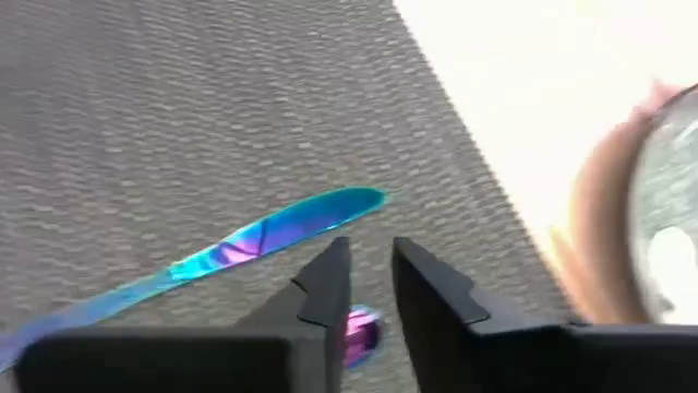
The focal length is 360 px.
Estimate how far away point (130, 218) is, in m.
0.19
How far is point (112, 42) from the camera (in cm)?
20.6
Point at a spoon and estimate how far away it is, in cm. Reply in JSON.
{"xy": [359, 329], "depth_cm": 18.5}
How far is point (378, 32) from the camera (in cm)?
22.2
